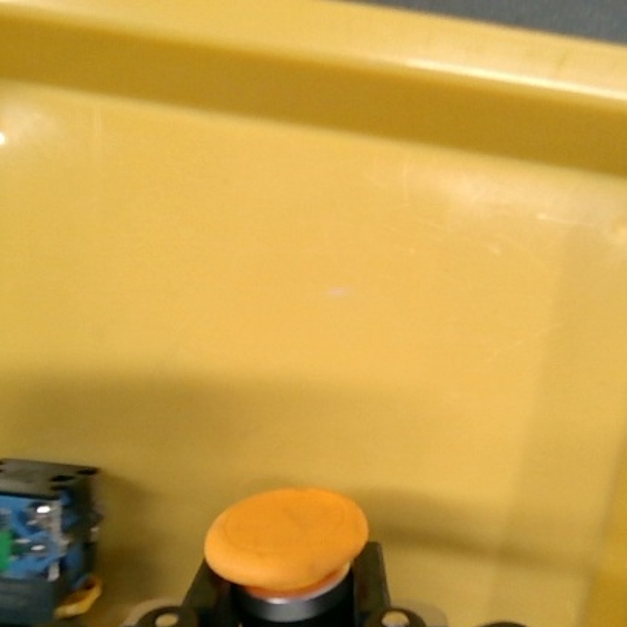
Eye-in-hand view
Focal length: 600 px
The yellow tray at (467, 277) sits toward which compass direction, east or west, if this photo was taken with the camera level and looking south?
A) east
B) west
B
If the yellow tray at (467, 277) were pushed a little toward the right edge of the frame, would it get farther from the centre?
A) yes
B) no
A
